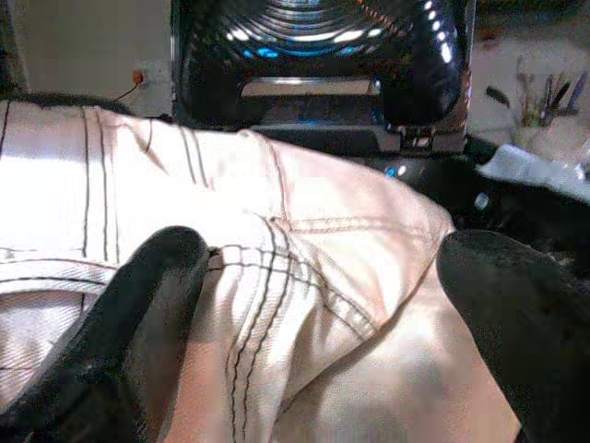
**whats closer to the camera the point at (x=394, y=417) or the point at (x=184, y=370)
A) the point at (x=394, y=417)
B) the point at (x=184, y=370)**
B) the point at (x=184, y=370)

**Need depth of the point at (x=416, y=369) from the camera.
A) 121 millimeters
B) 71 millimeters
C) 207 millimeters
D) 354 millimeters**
A) 121 millimeters

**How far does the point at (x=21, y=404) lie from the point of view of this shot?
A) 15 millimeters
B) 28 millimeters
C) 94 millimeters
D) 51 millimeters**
D) 51 millimeters

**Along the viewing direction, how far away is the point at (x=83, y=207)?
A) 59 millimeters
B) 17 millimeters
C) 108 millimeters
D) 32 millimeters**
C) 108 millimeters

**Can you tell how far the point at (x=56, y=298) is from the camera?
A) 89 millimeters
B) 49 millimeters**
A) 89 millimeters

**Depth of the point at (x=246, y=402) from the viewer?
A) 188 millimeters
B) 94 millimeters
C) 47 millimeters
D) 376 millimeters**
B) 94 millimeters

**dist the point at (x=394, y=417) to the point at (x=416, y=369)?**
16 millimeters

